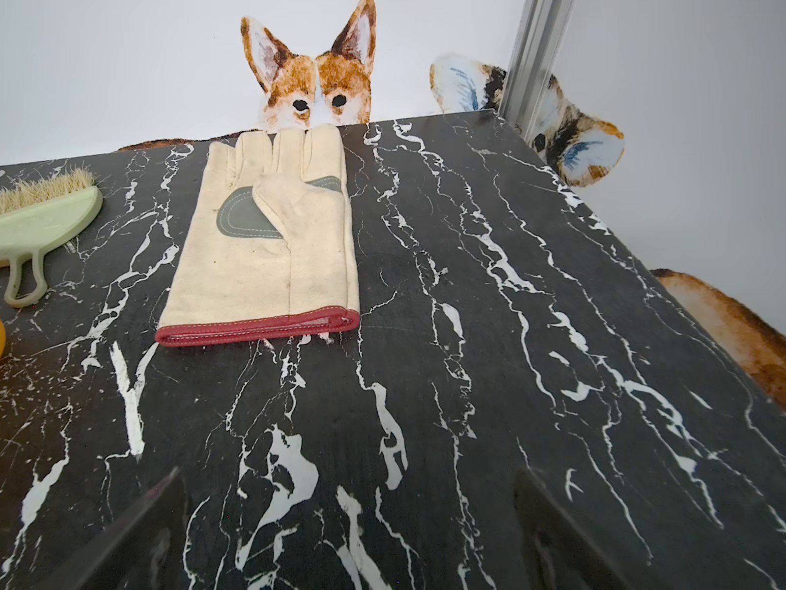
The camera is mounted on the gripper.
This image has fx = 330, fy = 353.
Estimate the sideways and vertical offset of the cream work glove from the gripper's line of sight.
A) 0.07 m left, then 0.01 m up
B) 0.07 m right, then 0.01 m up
A
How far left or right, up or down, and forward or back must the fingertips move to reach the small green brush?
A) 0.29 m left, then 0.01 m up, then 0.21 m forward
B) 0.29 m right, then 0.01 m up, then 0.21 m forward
A
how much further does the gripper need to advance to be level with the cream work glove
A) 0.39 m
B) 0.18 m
B
